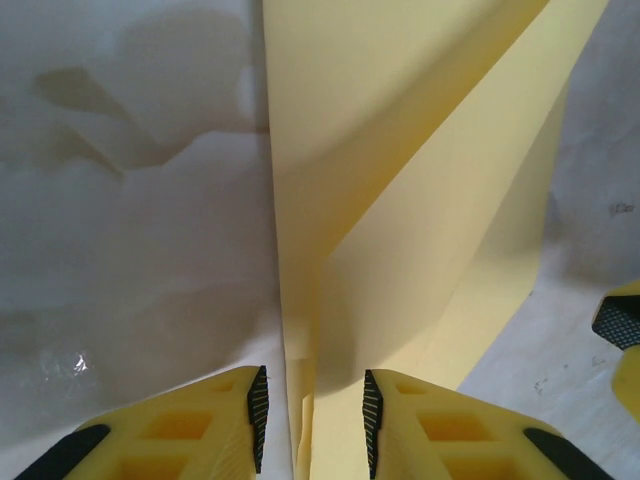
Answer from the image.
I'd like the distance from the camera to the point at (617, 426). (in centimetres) 21.1 cm
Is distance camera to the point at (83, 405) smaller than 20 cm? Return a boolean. true
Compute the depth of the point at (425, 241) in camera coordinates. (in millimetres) 115 mm
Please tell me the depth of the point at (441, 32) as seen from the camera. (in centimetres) 9.5 cm
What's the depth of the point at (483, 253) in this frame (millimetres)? 126 mm
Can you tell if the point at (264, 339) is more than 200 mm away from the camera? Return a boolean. false
